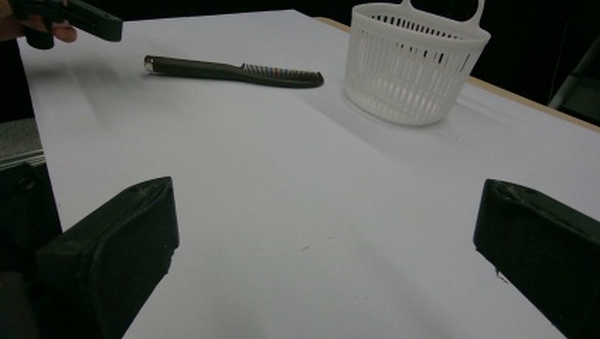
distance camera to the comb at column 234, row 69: 37.3 cm
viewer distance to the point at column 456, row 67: 28.9 cm
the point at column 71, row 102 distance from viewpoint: 30.7 cm
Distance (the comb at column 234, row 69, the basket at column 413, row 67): 20.6 cm
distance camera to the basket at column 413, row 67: 29.0 cm
